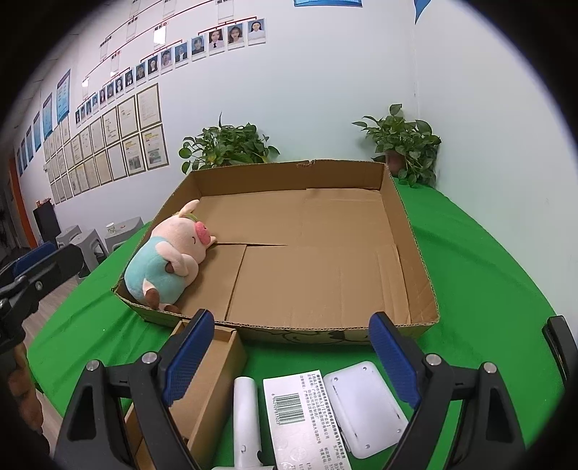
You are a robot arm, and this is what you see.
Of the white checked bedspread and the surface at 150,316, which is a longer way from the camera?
white checked bedspread not found
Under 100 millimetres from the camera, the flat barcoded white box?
no
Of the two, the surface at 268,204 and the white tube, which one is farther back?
the surface at 268,204
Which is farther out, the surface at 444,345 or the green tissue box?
not in the image
